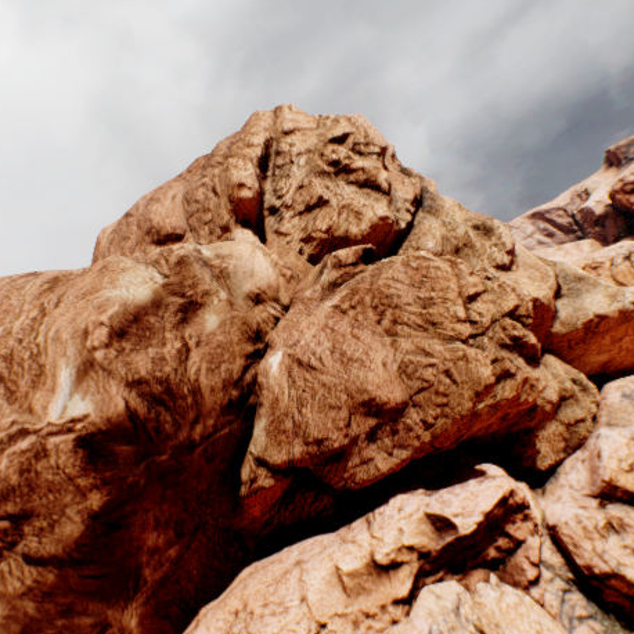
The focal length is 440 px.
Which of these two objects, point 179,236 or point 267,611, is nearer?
point 267,611

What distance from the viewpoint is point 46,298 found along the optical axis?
48.4 feet

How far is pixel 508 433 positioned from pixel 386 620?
11482 millimetres

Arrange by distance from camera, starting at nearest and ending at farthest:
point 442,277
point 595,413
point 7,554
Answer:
1. point 7,554
2. point 442,277
3. point 595,413

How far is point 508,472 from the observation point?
27.1m

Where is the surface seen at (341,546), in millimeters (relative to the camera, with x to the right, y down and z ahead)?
(878, 8656, 17888)

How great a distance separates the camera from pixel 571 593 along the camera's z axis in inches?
811

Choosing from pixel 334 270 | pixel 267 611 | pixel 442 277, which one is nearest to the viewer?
pixel 267 611

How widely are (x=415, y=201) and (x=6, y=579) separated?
24482mm

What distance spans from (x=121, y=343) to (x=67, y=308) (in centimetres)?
217

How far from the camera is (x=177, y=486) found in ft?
52.9

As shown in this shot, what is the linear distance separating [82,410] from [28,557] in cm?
399

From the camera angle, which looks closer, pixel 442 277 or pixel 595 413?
pixel 442 277

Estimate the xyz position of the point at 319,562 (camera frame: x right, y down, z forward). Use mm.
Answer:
(28, 8940, 17237)

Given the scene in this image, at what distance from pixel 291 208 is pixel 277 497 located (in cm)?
1489

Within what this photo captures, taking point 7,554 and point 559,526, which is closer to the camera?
point 7,554

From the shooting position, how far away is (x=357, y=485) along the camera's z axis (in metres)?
18.8

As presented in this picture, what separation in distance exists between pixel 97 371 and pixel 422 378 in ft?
39.5

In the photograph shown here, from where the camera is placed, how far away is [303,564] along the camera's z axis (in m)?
17.5

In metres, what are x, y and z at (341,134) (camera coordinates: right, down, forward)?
(1.41, -10.91, 25.52)

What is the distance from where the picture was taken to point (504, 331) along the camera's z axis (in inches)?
814

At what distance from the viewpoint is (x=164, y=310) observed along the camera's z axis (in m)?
16.5

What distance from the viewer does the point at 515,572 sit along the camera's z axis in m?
20.2
